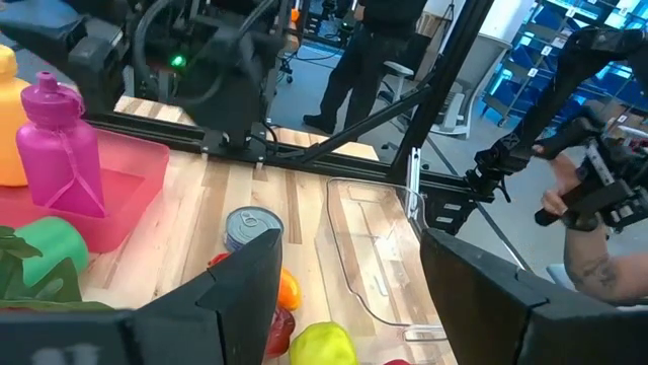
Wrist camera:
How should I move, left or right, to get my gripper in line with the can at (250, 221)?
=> left
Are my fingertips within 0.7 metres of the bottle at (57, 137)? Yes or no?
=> Yes
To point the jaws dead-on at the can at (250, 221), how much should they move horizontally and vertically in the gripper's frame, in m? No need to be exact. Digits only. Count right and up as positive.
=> [-0.12, -0.16]
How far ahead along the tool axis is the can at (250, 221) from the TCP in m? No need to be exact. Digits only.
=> 0.34
